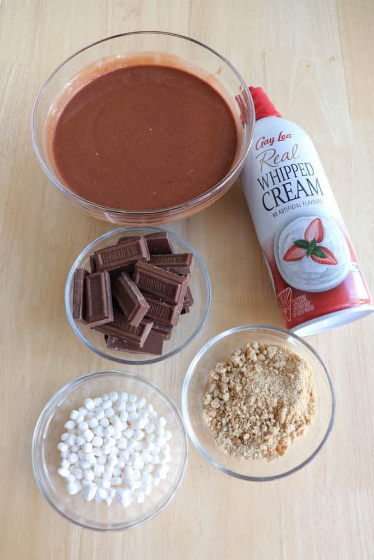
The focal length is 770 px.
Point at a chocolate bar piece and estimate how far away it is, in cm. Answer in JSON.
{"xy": [127, 330], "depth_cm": 58.2}
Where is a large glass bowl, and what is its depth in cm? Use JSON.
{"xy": [161, 51], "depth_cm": 64.1}
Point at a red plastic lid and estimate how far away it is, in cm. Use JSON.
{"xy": [262, 103], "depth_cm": 61.2}
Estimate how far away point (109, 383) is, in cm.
61.8
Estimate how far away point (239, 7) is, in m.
0.688
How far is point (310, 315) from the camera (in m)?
0.577
